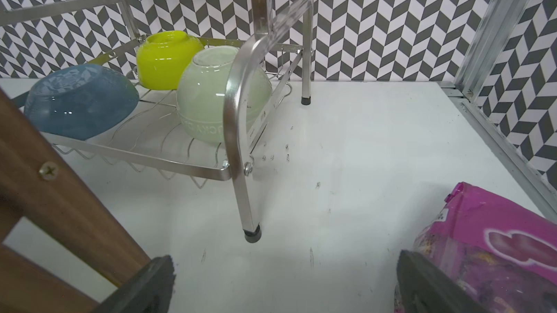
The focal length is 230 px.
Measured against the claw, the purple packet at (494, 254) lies right.
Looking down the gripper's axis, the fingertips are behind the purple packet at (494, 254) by 4 centimeters.
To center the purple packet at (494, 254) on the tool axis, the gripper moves 14 centimeters to the right and 5 centimeters down.
